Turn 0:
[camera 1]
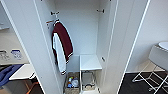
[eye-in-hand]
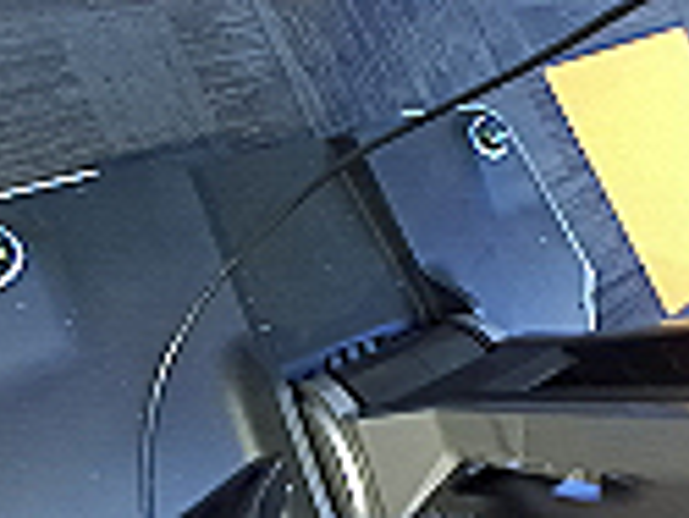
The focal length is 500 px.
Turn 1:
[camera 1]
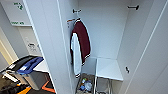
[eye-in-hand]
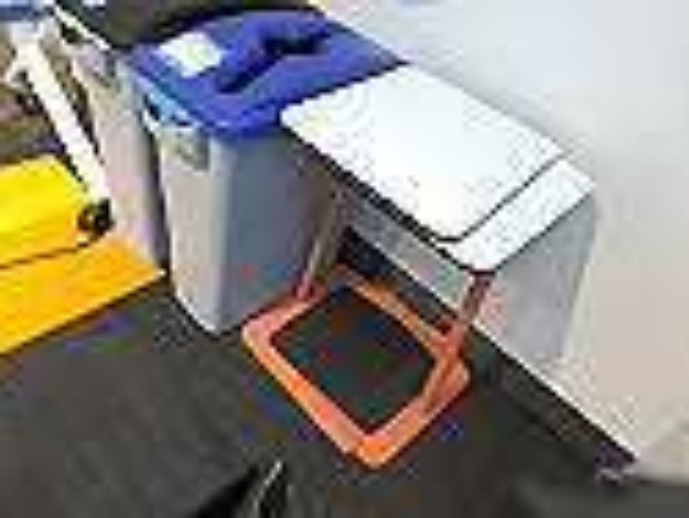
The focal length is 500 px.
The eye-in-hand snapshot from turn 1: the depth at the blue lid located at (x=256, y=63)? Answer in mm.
933 millimeters
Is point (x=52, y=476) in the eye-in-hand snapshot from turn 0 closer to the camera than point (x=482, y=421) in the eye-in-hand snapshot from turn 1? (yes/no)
yes
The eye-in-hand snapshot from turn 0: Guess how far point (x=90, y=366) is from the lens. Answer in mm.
384 millimeters
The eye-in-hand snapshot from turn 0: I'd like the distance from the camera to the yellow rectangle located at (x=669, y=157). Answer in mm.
1314 millimeters
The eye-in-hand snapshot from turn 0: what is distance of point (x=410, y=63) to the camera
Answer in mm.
963 millimeters
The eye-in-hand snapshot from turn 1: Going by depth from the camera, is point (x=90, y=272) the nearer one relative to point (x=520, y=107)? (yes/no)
no
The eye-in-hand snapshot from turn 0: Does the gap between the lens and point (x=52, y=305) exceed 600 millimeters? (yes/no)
no
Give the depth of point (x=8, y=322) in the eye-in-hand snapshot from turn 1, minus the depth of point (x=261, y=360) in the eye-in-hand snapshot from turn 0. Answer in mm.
705 millimeters
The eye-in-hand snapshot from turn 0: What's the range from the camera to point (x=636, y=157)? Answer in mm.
1240 millimeters
